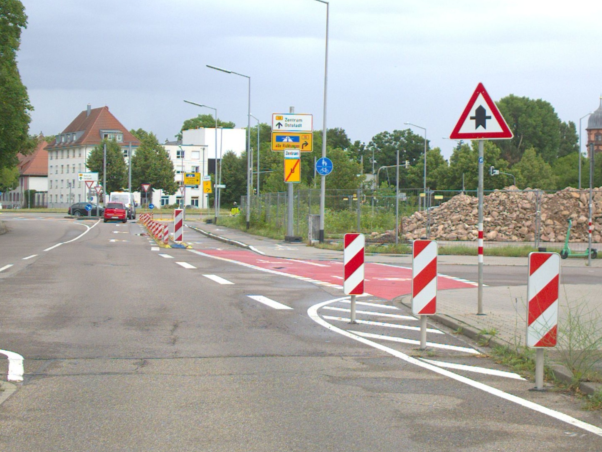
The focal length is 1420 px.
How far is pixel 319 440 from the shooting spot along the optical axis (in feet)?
29.7

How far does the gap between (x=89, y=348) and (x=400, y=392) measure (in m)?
4.26

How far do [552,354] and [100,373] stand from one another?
4248 mm

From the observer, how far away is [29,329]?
16.4 m

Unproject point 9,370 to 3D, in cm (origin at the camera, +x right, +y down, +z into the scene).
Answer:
(-261, 128, 1270)

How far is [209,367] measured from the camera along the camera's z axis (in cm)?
1309

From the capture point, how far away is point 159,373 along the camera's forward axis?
1268 centimetres

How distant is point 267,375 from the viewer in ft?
41.2

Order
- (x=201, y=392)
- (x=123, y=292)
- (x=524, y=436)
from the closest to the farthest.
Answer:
(x=524, y=436) < (x=201, y=392) < (x=123, y=292)

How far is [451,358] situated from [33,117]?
163ft

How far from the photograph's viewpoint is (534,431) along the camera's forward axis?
9501mm

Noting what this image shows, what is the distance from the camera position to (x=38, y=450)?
860 centimetres

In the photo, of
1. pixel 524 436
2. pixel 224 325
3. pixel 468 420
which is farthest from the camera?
pixel 224 325

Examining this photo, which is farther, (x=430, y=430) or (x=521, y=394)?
(x=521, y=394)

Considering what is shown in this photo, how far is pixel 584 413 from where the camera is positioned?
10.8m

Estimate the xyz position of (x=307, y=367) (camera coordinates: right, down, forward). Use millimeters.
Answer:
(60, 1285, 13065)

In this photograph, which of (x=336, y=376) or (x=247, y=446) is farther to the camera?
(x=336, y=376)

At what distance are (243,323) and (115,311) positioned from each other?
97.5 inches

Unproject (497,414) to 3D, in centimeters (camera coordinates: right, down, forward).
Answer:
(141, 135, 1028)

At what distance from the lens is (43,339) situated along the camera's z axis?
50.5 ft

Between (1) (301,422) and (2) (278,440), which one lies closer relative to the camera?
(2) (278,440)

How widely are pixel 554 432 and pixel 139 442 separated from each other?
9.05 feet

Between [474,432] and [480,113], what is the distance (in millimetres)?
9425
